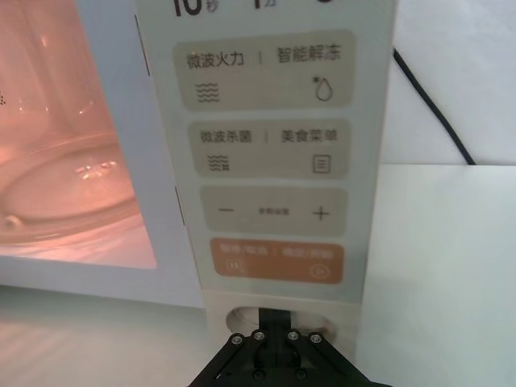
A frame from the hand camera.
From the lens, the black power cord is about 35.4 cm away.
